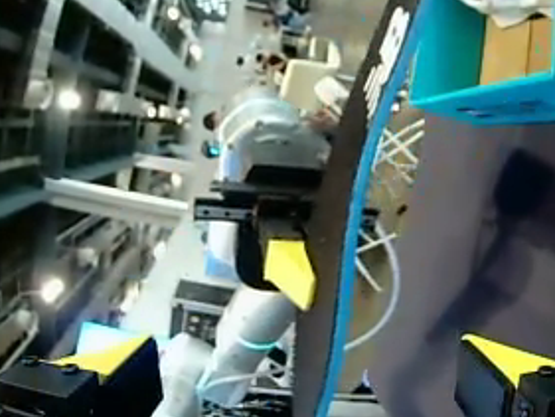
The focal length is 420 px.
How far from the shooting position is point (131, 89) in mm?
7256

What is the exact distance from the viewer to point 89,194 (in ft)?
19.671

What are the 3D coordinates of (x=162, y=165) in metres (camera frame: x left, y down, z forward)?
(2.108, -0.781, 7.409)

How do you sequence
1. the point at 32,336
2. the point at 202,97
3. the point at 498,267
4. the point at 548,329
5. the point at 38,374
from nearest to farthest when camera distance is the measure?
the point at 38,374 → the point at 548,329 → the point at 498,267 → the point at 32,336 → the point at 202,97

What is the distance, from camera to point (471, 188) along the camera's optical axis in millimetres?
686

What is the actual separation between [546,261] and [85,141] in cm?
757.8

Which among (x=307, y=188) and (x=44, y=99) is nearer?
(x=307, y=188)

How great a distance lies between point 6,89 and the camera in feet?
15.276

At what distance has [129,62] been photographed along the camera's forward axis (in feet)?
23.641

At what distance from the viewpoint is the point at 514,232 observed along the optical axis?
1.792 feet

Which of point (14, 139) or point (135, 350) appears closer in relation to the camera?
point (135, 350)

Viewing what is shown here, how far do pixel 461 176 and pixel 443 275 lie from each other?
7.49 inches

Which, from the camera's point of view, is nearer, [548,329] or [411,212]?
[548,329]

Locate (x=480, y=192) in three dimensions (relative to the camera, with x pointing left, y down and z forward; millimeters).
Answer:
(-347, -25, 652)

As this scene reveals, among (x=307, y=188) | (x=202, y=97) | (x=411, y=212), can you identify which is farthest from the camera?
(x=202, y=97)

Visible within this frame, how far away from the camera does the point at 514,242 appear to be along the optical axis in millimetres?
544

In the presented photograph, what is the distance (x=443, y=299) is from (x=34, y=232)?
667.6cm

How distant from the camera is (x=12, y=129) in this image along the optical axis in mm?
5067

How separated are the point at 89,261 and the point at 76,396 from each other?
7.399m

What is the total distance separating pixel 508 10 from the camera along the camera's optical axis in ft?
1.723

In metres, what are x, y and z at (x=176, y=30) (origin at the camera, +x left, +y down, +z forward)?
(2.046, -3.485, 7.546)

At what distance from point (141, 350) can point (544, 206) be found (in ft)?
1.825

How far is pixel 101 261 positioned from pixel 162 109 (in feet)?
10.041
